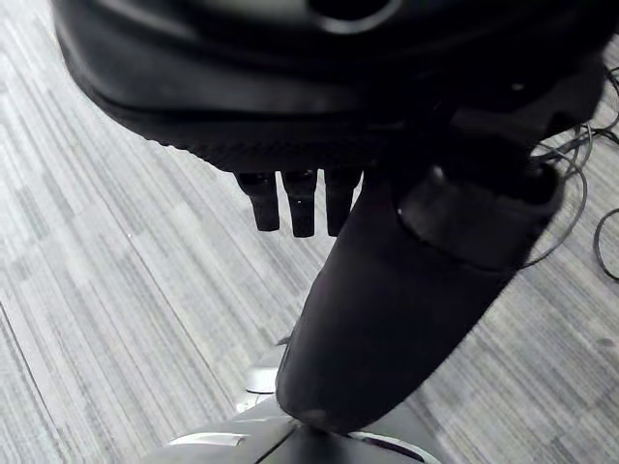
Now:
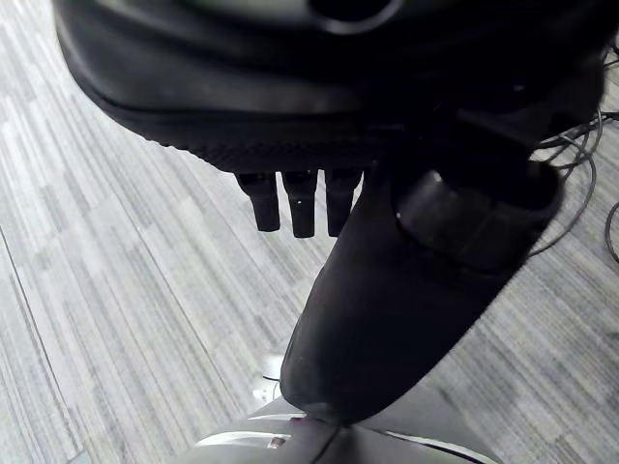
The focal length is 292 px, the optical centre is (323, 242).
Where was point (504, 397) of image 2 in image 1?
[504, 403]
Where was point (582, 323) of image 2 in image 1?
[574, 330]
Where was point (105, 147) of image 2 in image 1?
[89, 147]
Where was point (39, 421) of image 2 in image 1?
[25, 442]
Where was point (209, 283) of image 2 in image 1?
[208, 294]
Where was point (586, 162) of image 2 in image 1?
[577, 176]
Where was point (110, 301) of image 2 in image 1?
[100, 313]
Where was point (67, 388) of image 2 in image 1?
[55, 406]
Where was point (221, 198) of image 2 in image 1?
[218, 205]
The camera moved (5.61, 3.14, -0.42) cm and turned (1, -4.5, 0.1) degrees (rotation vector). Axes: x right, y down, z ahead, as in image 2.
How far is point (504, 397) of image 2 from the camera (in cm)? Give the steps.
Same point in image 1: (504, 403)
Lens distortion: small
With the camera's turn undone = (504, 403) rotated by (-1, 4.5, -0.1) degrees = (540, 418)
Disparity in x = 540 - 504 = 36 px
Pixels from centre = 540 - 323 = 217 px
Depth = (focal length * move right - pixels from centre * move ahead) / disparity = (292 * 5.61 - 217 * (-0.42)) / 36 = (1638.12 - (-91.14)) / 36 = 1729.26 / 36 = 48.0 cm
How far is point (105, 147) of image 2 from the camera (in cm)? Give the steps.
Same point in image 1: (89, 147)
Lens distortion: small
With the camera's turn undone = (89, 147) rotated by (-1, 4.5, -0.1) degrees = (125, 158)
Disparity in x = 125 - 105 = 20 px
Pixels from centre = 125 - 323 = -198 px
Depth = (focal length * move right - pixels from centre * move ahead) / disparity = (292 * 5.61 - (-198) * (-0.42)) / 20 = (1638.12 - 83.16) / 20 = 1554.96 / 20 = 77.7 cm
